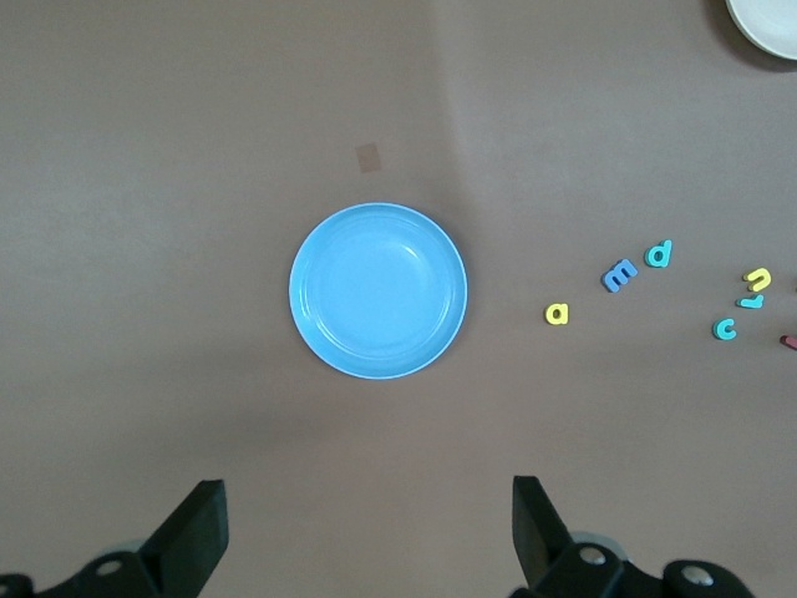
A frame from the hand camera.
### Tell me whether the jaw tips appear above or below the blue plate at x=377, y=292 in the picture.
below

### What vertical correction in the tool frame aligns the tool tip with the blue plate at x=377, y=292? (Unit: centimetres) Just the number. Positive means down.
-4.2

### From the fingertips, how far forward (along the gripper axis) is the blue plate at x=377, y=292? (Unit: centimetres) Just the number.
39.7

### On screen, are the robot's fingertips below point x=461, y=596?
no

